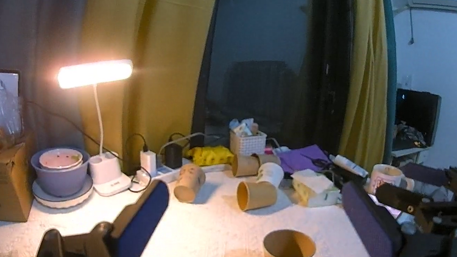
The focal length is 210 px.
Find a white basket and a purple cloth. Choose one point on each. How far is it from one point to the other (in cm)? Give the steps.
White basket: at (248, 145), depth ≈ 68.0 cm
Purple cloth: at (295, 160), depth ≈ 72.3 cm
Offset in the image plane ≈ 16.9 cm
Depth offset = 72.3 − 68.0 = 4.3 cm
Total distance = √(offset in the image plane² + depth offset²) = √(16.9² + 4.3²) = 17.4 cm
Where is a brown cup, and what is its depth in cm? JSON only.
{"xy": [287, 249], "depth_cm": 28.4}
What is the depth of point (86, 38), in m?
0.347
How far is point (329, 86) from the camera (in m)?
1.197
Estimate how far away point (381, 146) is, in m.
1.104
